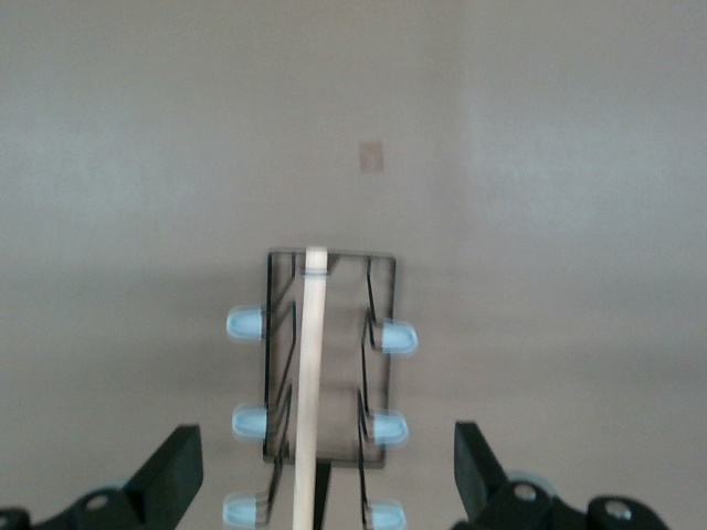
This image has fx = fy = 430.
### What is the distance between the camera and the spot at pixel column 113, row 375? Give it in centimeters.
Approximately 46.2 centimetres

### What's the depth of the spot at pixel column 663, row 89 in this frame? Give it in centimeters.
Approximately 42.3 centimetres

### Is the spot at pixel column 188, row 378 out past 60 centimetres from the camera? Answer yes or no.
No

### Could you estimate how far the spot at pixel column 101, row 70 is from the camera? Give it in centimeters.
Approximately 42.9 centimetres

### How far would I have to move to get from the spot at pixel column 618, row 448 to the spot at pixel column 101, row 70 in a straight line? Give it in centimeters.
Approximately 67.3 centimetres

### What's the range from the camera to the spot at pixel column 618, row 448? Give it in centimeters.
Approximately 46.2 centimetres

### Please report the distance between the lens and the spot at pixel column 357, row 269. Give it in centimeters.
Approximately 44.6 centimetres

### What's the depth of the spot at pixel column 39, row 510 in this frame? Give it in centimeters.
Approximately 47.9 centimetres

